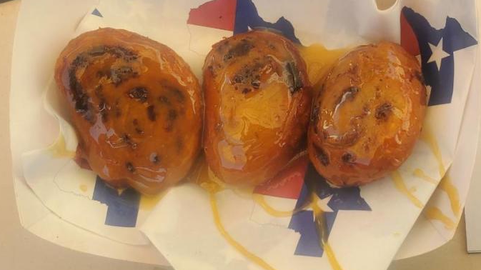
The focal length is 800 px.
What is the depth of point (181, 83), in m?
0.317
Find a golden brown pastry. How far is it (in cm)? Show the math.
Location: (131, 108)
Edges: (87, 32), (173, 183)
Apparent size = √((173 − 87)² + (183 − 32)²) = 174 px
Real size ≈ 6.8 cm
Depth = focal length × real size / apparent size = 800 × 6.8 / 174 = 31.3 cm
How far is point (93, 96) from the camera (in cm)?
31.1
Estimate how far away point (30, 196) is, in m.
0.315
